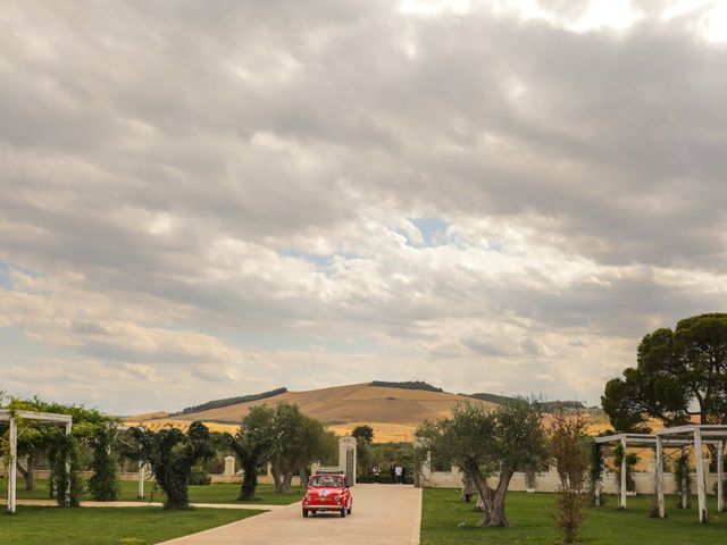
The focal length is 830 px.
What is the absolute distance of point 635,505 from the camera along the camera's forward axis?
46.6 meters

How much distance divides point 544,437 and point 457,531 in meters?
5.01

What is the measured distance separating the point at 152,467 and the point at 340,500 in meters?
9.27

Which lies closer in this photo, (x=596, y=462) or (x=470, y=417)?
(x=470, y=417)

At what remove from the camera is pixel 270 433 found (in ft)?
173

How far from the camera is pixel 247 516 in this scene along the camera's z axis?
31.8m

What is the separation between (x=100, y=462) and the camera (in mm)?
43062

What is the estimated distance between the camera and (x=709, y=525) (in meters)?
31.1

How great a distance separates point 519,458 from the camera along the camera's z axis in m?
29.2

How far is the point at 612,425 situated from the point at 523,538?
39595mm

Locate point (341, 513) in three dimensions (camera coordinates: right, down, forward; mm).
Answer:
(-849, 9256, 31766)

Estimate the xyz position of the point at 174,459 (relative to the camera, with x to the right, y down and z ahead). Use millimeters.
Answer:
(-8147, 8050, 35688)

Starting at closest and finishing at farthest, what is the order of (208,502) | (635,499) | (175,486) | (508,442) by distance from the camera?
(508,442)
(175,486)
(208,502)
(635,499)

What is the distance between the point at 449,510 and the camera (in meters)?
37.9

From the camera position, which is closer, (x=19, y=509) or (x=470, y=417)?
(x=470, y=417)

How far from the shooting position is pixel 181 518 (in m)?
30.4

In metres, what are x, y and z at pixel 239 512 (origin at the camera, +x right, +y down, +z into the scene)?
(-5.03, 9.72, 33.50)

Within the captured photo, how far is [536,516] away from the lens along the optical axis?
35.4 m

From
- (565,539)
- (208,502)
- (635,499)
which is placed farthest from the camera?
(635,499)

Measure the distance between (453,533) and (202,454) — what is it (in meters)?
14.2

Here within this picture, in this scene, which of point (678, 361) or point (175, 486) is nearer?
point (175, 486)

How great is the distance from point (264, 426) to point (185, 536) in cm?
3169

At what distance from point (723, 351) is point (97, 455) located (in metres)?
41.8
